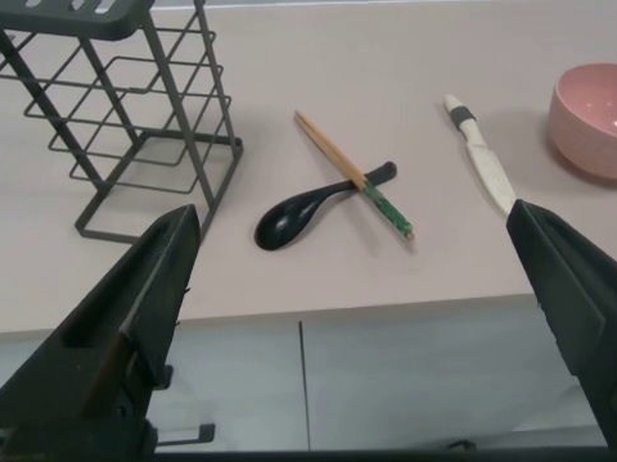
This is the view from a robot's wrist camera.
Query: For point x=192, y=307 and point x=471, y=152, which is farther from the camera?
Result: Point x=471, y=152
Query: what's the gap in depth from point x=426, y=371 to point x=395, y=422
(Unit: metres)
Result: Approx. 0.208 meters
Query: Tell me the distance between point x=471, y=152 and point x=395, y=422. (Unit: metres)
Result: Approx. 0.503 meters
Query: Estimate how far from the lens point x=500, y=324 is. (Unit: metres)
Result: Approx. 0.417 meters
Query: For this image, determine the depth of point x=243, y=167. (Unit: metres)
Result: Approx. 0.459 meters
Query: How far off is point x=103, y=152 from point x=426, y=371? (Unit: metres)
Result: Approx. 0.460 meters
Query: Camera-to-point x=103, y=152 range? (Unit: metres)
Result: Approx. 0.470 meters
